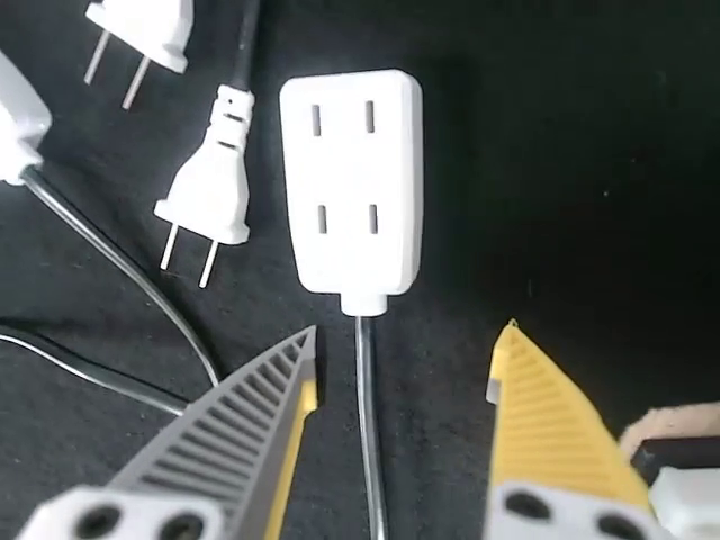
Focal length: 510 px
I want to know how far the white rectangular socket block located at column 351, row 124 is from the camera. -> ~11.8 centimetres
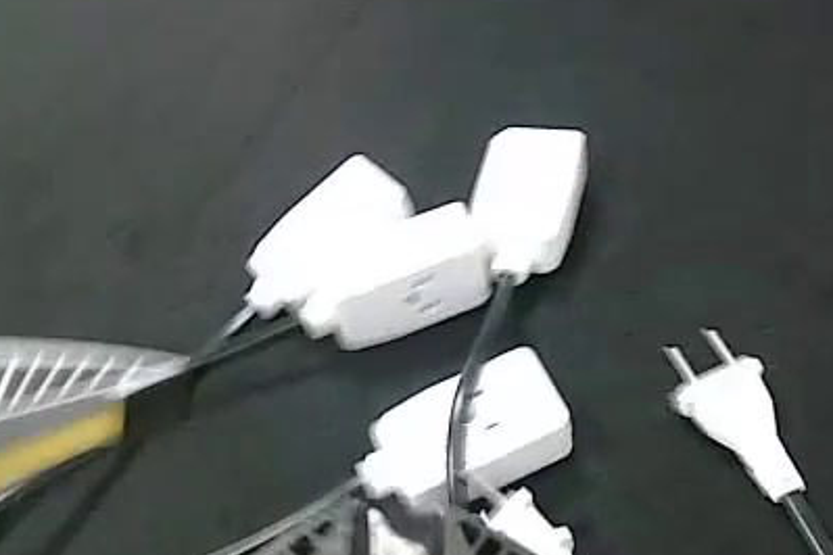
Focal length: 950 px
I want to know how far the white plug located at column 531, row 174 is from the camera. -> ~29.4 centimetres
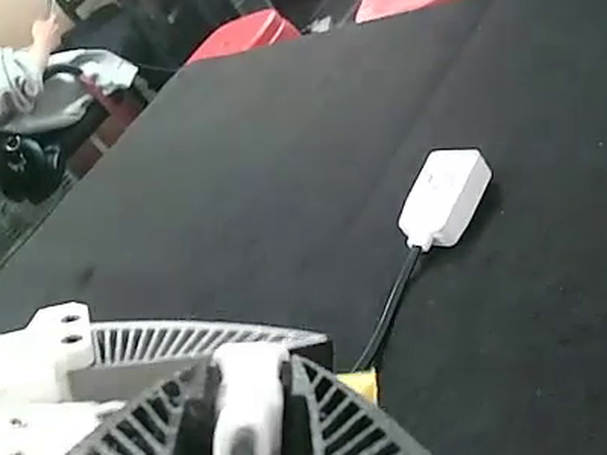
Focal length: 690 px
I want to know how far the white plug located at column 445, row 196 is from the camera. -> ~33.6 centimetres
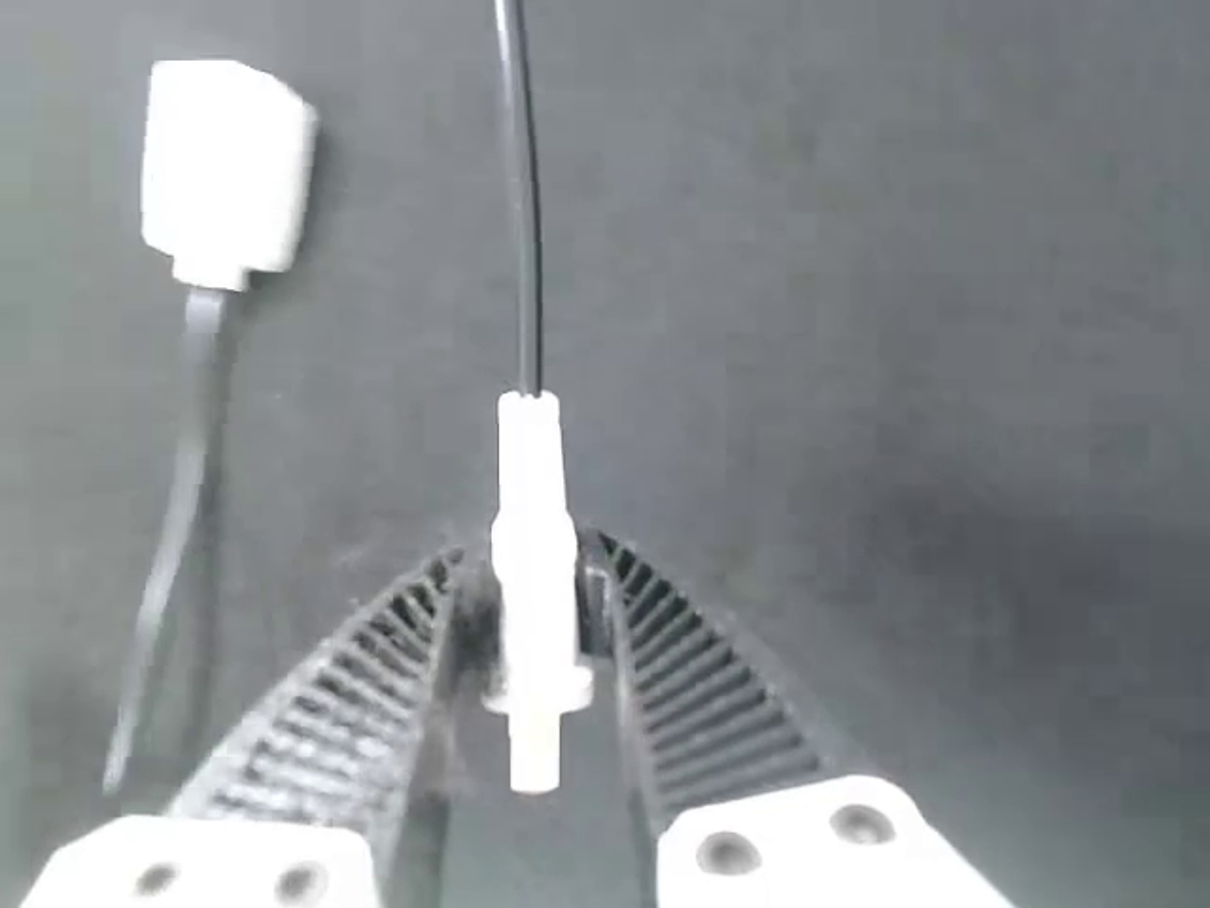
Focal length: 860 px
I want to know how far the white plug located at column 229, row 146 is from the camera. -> ~22.5 centimetres
